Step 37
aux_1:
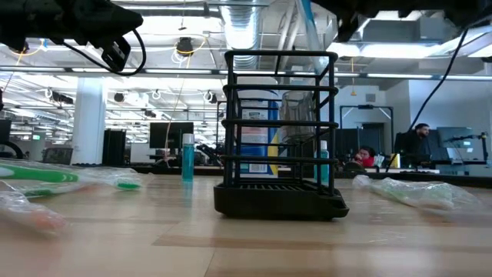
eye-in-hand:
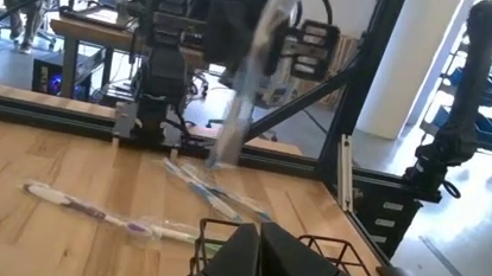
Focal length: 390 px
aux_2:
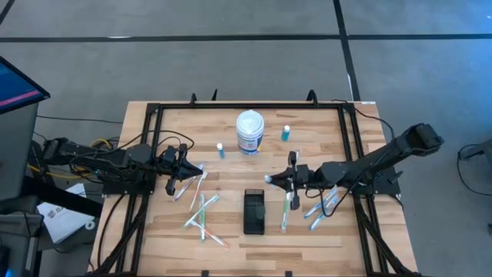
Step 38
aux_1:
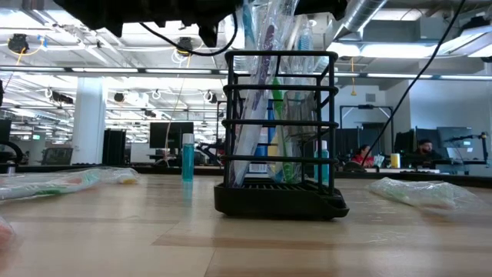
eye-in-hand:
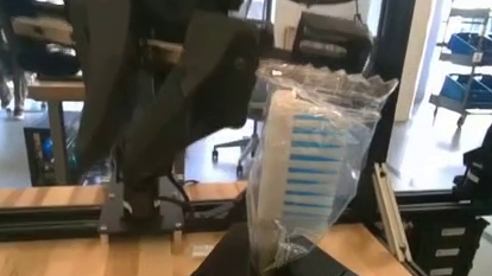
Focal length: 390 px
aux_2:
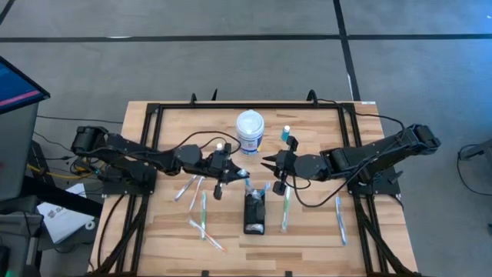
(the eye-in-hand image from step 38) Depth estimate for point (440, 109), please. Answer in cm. 433 cm
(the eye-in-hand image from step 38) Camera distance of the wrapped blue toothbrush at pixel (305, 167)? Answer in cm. 8 cm
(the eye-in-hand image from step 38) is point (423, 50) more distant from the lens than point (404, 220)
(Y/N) Y
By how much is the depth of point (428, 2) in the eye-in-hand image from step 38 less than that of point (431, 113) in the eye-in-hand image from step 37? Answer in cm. 71 cm
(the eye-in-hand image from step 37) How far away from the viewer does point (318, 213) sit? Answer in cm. 65 cm
